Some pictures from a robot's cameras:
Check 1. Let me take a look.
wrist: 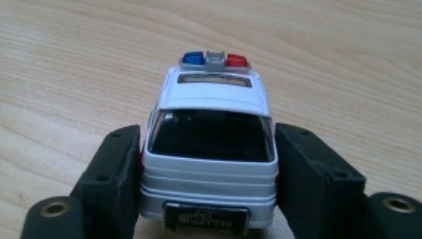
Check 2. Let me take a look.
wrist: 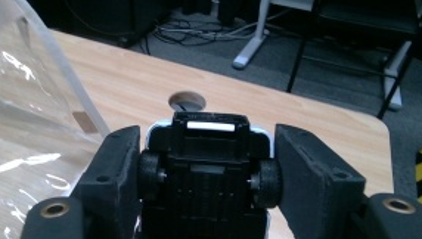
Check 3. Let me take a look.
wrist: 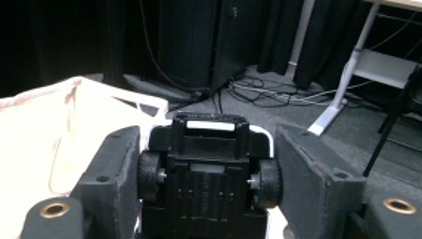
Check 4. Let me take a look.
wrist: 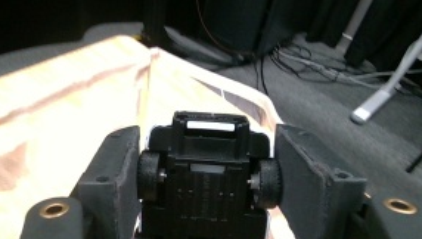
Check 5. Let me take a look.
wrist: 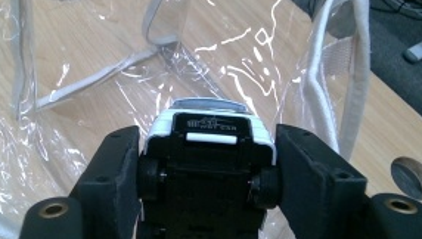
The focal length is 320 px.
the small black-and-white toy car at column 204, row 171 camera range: 0.09 meters
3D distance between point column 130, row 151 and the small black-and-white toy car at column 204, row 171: 0.02 meters
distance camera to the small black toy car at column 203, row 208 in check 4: 0.09 meters
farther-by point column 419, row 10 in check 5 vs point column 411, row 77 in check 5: 0.24 meters
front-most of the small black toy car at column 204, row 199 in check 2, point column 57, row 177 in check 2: the small black toy car at column 204, row 199 in check 2
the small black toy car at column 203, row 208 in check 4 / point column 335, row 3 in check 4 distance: 2.09 meters
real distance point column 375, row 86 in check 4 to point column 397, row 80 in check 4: 0.17 meters
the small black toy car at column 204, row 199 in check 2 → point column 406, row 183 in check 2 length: 1.39 meters
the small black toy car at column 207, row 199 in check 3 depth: 0.09 meters
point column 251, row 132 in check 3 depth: 0.10 meters
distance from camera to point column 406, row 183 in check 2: 1.26 meters
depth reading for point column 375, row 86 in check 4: 1.85 meters
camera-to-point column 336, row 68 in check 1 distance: 0.17 meters
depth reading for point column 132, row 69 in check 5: 0.35 meters
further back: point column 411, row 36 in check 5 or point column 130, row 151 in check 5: point column 411, row 36 in check 5
